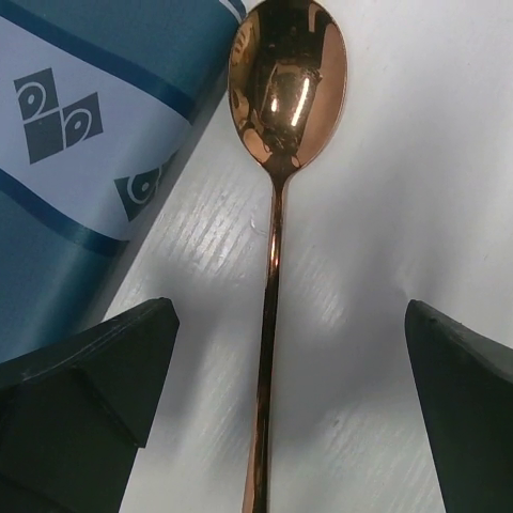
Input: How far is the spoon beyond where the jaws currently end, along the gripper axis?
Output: 49 mm.
